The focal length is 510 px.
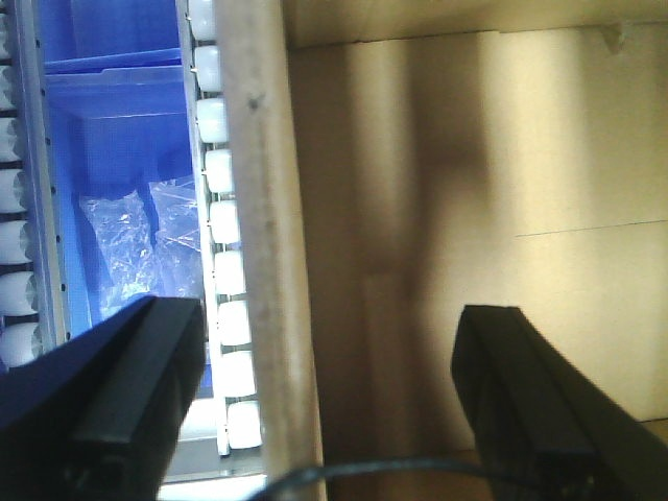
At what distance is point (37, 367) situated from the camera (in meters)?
0.08

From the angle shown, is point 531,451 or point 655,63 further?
point 655,63

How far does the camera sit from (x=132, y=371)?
90 millimetres

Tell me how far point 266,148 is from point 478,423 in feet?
0.23

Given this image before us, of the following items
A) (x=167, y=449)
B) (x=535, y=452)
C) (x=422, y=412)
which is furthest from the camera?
(x=422, y=412)

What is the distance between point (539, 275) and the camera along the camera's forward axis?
31.1cm

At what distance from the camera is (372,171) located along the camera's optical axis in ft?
0.99

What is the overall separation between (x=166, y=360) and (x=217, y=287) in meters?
0.24

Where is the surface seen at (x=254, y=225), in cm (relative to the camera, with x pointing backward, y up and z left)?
(-6.9, 0.0, 0.9)

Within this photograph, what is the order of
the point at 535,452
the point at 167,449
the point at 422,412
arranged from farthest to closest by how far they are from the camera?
the point at 422,412 > the point at 167,449 > the point at 535,452

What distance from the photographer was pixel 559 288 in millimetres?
312

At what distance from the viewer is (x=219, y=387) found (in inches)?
13.27

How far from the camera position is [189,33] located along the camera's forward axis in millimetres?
338

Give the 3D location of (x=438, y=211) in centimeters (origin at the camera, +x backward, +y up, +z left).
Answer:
(-30.6, 0.9, -7.0)

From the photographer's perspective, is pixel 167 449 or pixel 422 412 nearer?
pixel 167 449

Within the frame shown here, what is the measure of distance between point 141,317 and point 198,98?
0.873ft

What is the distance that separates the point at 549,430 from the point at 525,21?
0.28 meters

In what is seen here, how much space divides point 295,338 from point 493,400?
42 millimetres

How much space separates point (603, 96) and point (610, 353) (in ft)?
0.51

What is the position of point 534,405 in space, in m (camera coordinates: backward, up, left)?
(-0.082, -0.028, -0.034)

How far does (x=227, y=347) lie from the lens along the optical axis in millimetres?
338

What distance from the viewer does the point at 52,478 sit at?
0.07 m

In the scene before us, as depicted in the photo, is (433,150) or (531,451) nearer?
(531,451)
